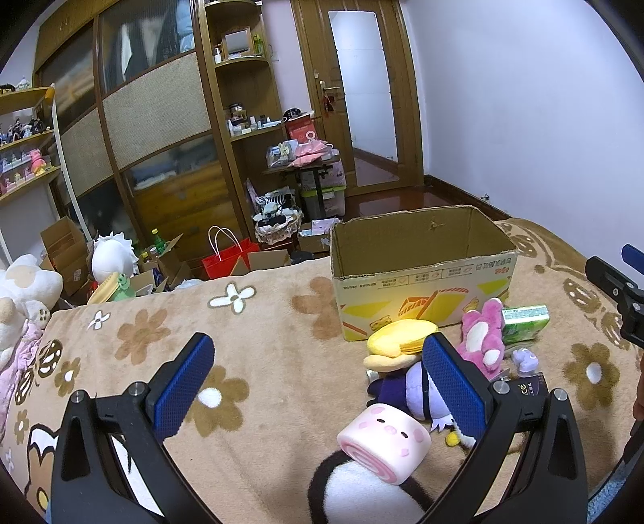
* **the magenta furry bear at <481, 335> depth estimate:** 22.7 centimeters
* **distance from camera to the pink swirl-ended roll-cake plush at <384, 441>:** 15.8 centimeters
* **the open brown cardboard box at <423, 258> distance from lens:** 40.5 centimeters
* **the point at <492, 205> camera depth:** 134.1 centimeters
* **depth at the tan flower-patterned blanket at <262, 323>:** 38.0 centimeters
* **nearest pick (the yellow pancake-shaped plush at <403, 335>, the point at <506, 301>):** the yellow pancake-shaped plush at <403, 335>
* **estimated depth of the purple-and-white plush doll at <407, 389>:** 21.3 centimeters
